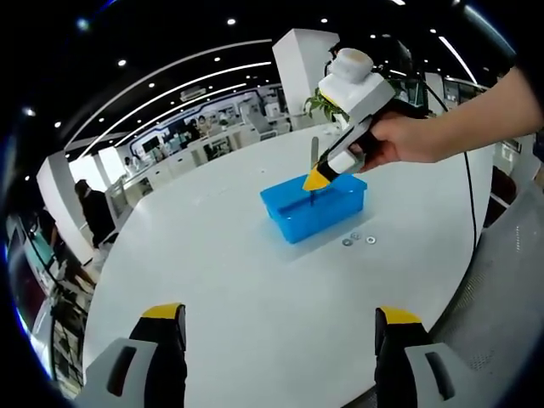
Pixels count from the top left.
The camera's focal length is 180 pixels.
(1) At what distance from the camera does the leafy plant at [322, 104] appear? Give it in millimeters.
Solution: 629 millimeters
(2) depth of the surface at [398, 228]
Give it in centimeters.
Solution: 26.1 centimeters
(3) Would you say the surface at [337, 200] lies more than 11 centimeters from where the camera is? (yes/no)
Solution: yes
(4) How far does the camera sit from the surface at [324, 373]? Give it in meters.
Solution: 0.132 meters
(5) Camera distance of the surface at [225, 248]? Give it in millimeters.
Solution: 326 millimeters
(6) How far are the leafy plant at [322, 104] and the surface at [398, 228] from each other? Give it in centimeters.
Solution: 62.5 centimeters
